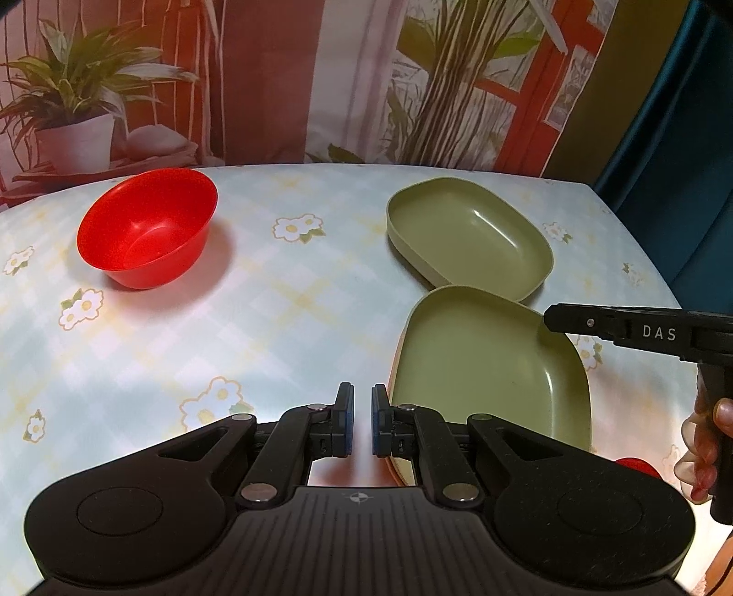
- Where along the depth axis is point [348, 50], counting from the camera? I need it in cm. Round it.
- 32 centimeters
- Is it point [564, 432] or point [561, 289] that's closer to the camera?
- Point [564, 432]
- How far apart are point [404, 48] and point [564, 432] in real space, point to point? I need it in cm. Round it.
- 42 centimeters
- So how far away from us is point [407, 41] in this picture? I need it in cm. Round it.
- 32 centimeters
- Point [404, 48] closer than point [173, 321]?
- No
